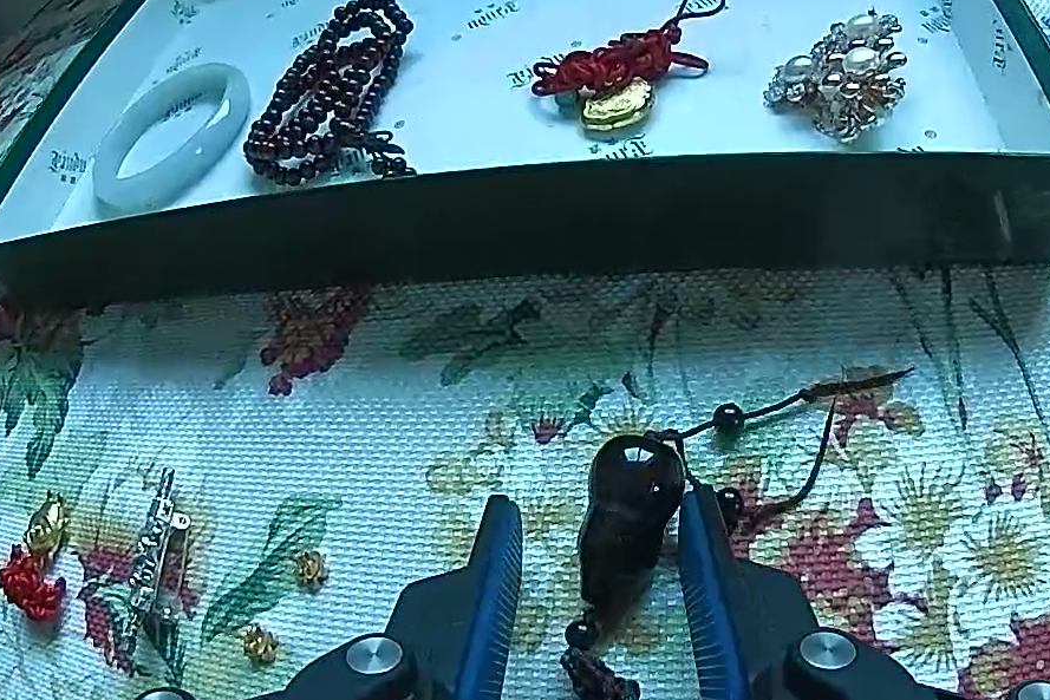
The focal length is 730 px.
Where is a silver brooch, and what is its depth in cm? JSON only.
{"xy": [845, 82], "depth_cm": 16.3}
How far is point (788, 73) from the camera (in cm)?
18.0
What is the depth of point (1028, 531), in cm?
11.6
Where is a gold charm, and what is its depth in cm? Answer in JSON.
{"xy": [602, 113], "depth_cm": 18.5}
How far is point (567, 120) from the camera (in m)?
0.192
